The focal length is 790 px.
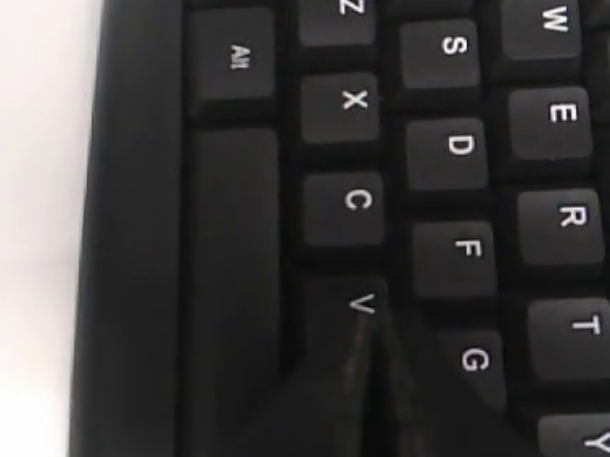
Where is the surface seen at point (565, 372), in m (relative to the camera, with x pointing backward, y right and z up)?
(-0.133, 0.044, -0.024)

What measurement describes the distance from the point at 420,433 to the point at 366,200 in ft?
0.222

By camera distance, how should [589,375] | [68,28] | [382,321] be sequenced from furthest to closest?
[68,28] → [589,375] → [382,321]

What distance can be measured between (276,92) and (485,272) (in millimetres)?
51

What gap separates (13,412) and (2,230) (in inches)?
1.42

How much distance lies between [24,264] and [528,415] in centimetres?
10.2

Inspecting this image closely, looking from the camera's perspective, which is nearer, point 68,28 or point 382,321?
point 382,321

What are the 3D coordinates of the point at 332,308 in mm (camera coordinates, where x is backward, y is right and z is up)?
(-140, 5, -14)

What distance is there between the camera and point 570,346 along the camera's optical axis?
134mm

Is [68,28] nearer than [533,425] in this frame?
No

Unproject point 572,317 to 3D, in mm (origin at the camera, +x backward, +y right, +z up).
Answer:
(-135, 46, -15)

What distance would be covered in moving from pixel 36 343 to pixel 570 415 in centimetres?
10.2

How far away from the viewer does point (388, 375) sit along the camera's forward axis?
0.311 feet

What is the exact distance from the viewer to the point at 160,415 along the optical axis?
5.67 inches

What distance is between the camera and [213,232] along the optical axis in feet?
0.480

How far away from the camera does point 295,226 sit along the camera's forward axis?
0.475 ft

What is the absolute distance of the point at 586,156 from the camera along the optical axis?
0.458 feet

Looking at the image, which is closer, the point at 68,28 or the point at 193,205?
the point at 193,205

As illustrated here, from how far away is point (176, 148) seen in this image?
0.152 metres

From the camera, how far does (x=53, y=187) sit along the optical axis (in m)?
0.168

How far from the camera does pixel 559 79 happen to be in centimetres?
14.5

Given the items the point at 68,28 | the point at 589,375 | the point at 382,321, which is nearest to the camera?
the point at 382,321

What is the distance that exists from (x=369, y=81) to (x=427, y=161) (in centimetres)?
1.9
